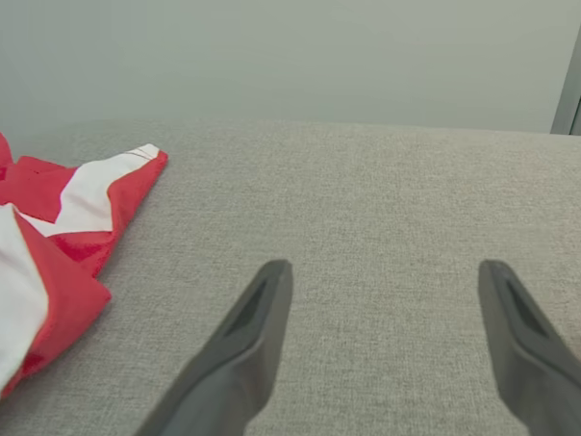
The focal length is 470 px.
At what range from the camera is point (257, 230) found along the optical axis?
11.03 inches

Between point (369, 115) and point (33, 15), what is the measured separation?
1.619ft

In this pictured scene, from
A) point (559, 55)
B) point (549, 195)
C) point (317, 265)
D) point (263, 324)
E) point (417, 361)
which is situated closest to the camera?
point (263, 324)

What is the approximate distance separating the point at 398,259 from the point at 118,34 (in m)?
0.621

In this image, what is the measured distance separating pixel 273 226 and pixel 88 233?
0.097 m

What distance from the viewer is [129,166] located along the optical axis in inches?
13.18

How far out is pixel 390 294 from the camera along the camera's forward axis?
22.7 centimetres

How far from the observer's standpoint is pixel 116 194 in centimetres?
29.3

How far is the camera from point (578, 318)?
20.3 centimetres

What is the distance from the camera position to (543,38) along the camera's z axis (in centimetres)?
60.8

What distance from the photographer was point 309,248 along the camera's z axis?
0.262 metres

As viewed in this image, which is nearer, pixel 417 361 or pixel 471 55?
pixel 417 361

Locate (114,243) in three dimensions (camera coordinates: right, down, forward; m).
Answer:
(-0.091, 0.014, 0.263)

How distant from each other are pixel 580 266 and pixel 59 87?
0.777 meters

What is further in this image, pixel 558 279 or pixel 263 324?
pixel 558 279

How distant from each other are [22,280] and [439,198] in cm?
22.7

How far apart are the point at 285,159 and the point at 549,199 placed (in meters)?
0.188

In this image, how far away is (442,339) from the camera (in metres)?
0.201

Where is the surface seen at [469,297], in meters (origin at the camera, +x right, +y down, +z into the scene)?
(0.089, 0.039, 0.220)

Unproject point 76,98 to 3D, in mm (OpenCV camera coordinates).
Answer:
(-324, -182, 787)

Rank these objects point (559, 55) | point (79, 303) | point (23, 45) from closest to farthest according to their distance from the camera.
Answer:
1. point (79, 303)
2. point (559, 55)
3. point (23, 45)

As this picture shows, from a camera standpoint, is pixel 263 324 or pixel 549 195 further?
pixel 549 195

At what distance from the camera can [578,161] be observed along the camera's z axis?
1.113 ft
